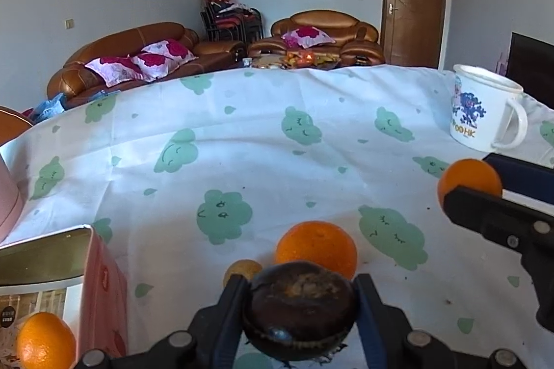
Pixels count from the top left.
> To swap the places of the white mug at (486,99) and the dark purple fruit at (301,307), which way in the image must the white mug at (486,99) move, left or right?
left
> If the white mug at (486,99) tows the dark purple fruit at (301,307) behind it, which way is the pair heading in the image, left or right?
right
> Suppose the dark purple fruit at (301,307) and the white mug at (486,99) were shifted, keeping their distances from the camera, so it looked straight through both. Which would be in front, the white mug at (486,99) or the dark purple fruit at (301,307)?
the dark purple fruit
